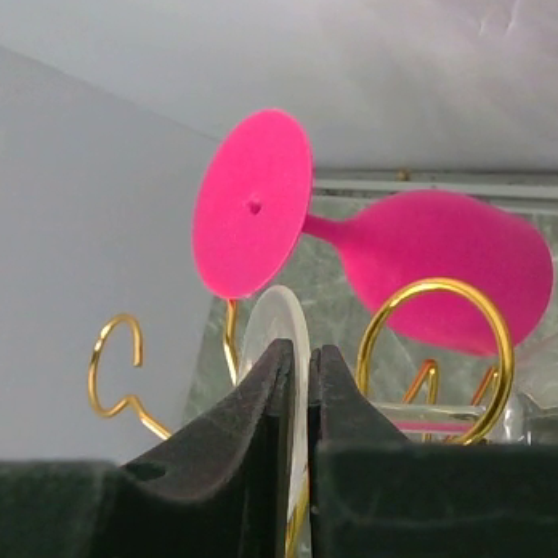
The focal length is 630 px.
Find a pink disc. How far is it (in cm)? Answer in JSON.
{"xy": [257, 185], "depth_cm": 23.9}
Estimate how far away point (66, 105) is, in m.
0.617
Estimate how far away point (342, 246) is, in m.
0.276
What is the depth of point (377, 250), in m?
0.276
